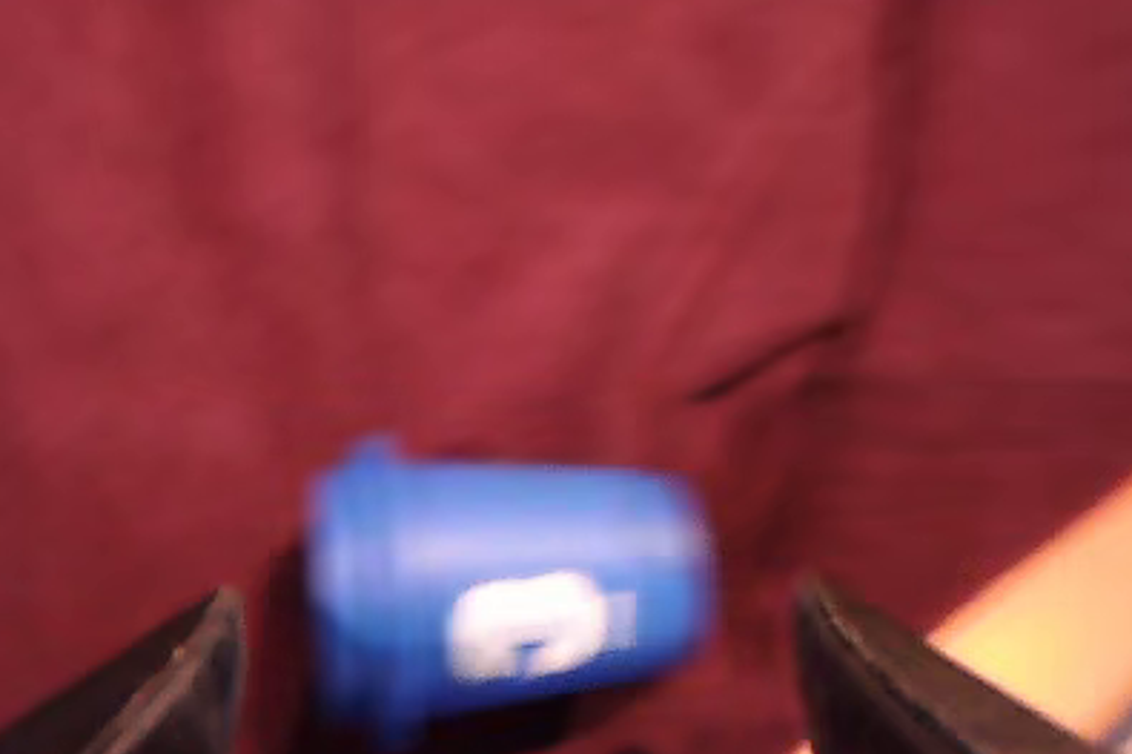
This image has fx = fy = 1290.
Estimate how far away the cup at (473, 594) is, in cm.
15.5
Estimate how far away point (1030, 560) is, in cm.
19.7
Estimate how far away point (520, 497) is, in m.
0.152
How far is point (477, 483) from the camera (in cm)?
15.2
